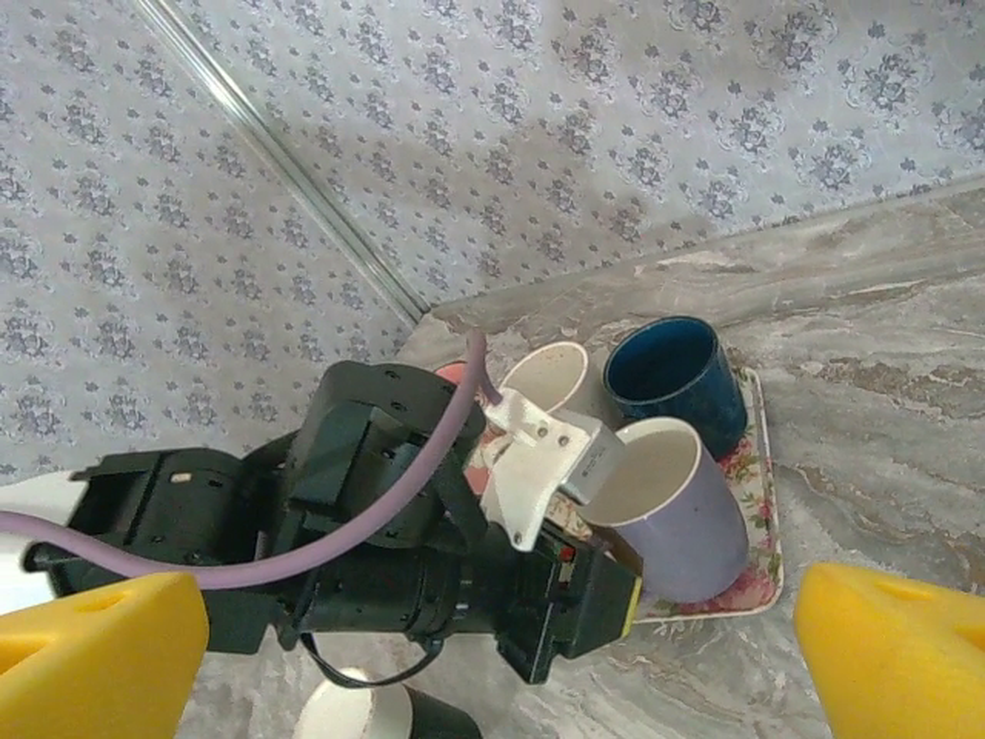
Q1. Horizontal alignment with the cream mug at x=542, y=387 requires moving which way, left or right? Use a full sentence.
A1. For alignment with the cream mug at x=542, y=387, the direction of travel is right.

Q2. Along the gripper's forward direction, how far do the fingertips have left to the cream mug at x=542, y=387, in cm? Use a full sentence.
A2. The approach-axis offset between the TCP and the cream mug at x=542, y=387 is 40.6 cm.

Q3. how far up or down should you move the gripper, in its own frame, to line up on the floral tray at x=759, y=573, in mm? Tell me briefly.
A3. The gripper should go 208 mm down.

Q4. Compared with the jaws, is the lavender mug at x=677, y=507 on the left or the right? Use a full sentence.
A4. The side of the gripper that the lavender mug at x=677, y=507 is on is the right.

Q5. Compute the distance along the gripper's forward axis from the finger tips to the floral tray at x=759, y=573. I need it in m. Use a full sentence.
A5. To be level with the floral tray at x=759, y=573, the gripper must still advance 0.219 m.

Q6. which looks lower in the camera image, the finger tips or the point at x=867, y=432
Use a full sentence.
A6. The finger tips are lower in the camera image.

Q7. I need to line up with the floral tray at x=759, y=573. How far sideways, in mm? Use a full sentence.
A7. Relative to the jaws, the side-to-side position of the floral tray at x=759, y=573 is 169 mm to the right.

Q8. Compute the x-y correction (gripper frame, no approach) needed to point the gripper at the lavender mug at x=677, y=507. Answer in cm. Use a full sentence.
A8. Move the gripper 9.9 cm to the right and 13.4 cm down.

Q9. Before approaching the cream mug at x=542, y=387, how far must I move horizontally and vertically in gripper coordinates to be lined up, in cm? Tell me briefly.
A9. You'd move 4.3 cm to the right and 16.9 cm down.

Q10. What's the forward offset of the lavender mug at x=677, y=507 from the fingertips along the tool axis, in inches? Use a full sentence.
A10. The axial distance from the jaws to the lavender mug at x=677, y=507 is 7.6 in.

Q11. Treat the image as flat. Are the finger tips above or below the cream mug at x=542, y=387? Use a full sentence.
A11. The finger tips appear below the cream mug at x=542, y=387 in the image.

